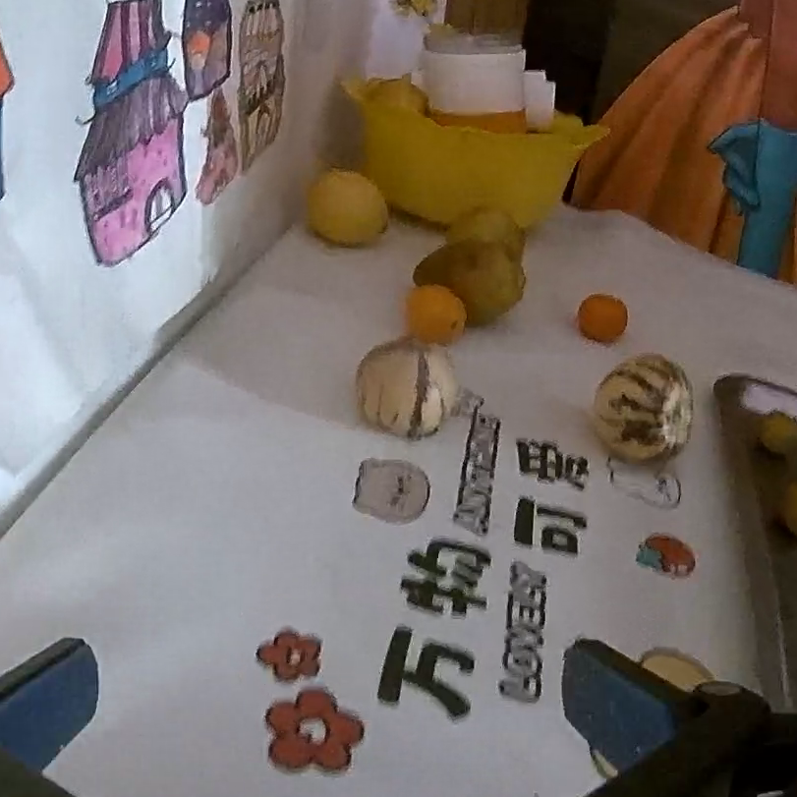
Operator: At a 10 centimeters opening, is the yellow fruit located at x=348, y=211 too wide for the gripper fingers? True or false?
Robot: false
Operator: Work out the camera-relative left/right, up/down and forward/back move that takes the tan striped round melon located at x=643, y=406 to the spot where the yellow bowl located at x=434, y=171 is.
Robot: 6.9 centimeters to the left, 19.3 centimeters up, 19.0 centimeters forward
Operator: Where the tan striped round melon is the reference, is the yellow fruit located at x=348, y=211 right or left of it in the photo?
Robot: left
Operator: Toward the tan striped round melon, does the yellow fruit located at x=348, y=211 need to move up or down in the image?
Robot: down
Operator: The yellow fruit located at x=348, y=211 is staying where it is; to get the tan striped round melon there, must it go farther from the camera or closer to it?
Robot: farther
